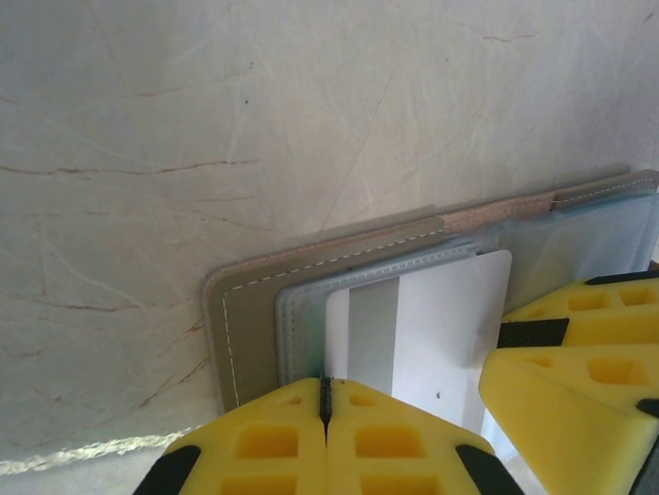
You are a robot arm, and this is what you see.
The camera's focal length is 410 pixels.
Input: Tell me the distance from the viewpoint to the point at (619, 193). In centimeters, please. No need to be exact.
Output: The depth is 14 cm.
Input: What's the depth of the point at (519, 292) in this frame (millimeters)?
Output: Approximately 120 mm.
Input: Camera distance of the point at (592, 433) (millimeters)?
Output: Approximately 80 mm.
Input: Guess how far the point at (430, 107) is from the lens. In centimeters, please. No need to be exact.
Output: Estimated at 9 cm.
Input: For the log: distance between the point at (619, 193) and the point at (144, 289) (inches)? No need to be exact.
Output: I get 6 in.
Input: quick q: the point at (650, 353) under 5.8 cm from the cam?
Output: Nope
